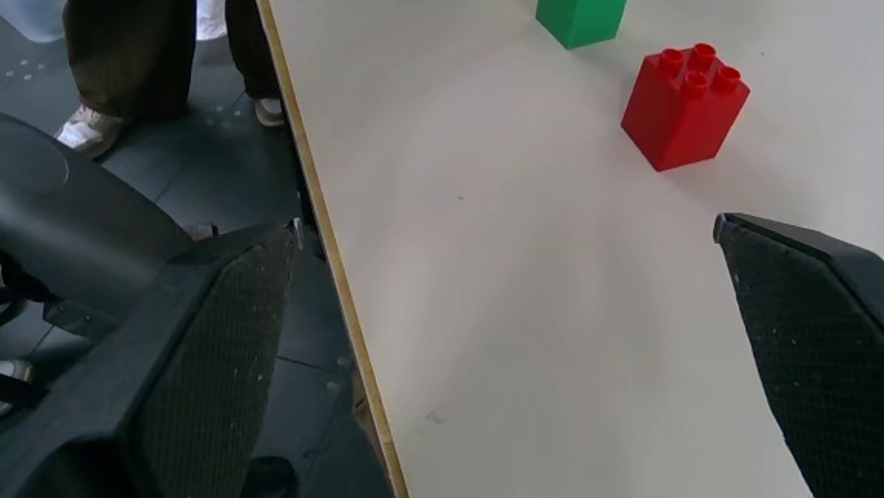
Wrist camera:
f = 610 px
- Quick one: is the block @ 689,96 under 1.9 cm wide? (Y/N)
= N.
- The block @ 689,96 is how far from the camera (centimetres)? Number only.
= 22.5
